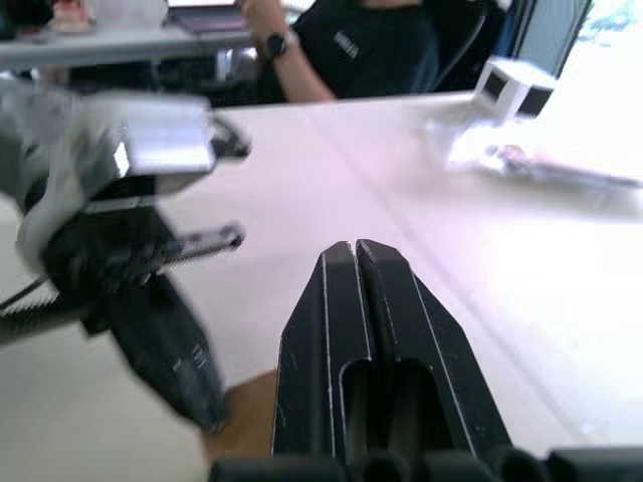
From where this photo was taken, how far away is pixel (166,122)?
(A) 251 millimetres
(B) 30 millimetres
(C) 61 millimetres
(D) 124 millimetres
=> (D) 124 millimetres
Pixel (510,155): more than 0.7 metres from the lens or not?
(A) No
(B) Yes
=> (A) No
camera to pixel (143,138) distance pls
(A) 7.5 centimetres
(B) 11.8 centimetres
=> (B) 11.8 centimetres
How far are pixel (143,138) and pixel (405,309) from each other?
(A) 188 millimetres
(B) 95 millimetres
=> (B) 95 millimetres
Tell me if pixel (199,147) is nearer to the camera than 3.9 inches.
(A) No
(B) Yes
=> (A) No
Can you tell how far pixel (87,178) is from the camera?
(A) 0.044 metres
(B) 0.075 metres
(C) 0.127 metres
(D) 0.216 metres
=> (C) 0.127 metres
